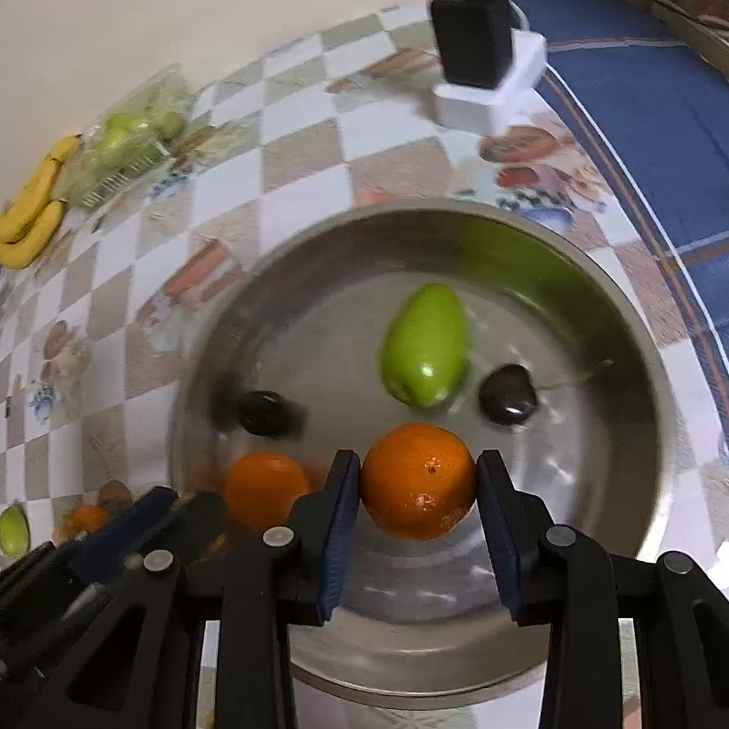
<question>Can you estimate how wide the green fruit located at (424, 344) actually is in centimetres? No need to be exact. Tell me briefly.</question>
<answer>The green fruit located at (424, 344) has a width of 4 centimetres.</answer>
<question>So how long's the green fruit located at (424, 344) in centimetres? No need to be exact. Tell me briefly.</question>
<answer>The longest side of the green fruit located at (424, 344) is approximately 5 centimetres.</answer>
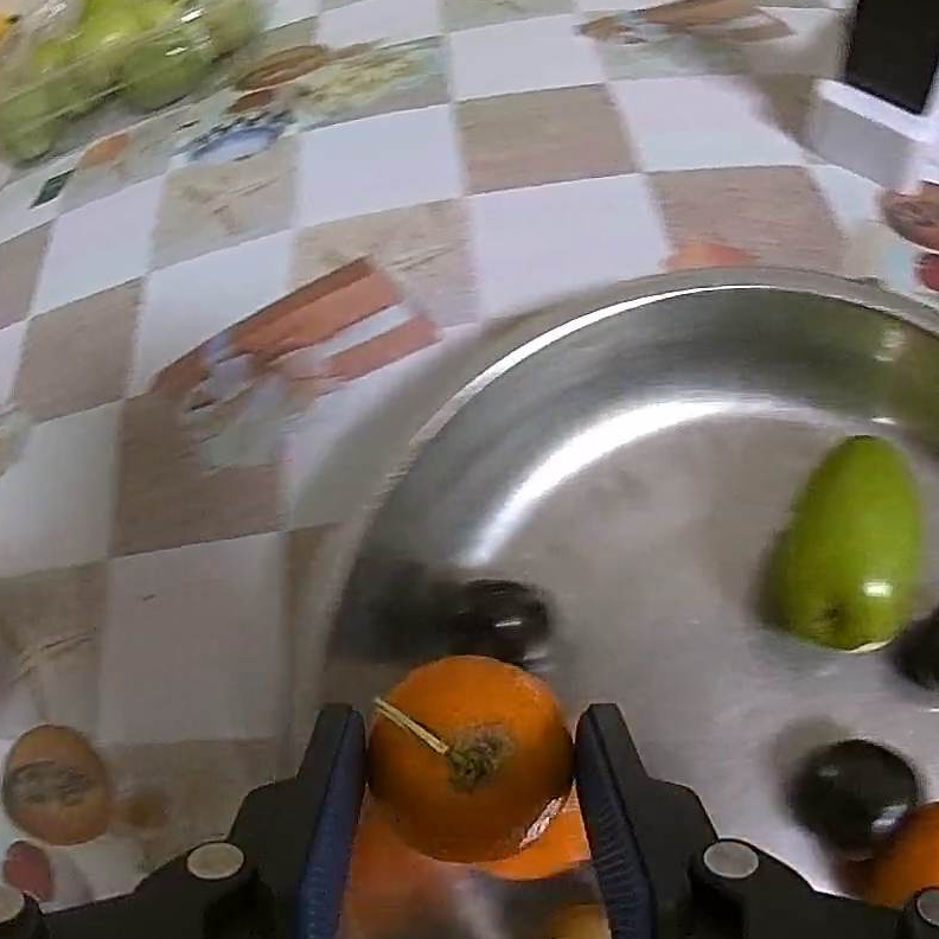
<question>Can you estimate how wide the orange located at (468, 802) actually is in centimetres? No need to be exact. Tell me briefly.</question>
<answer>The orange located at (468, 802) has a width of 3 centimetres.</answer>
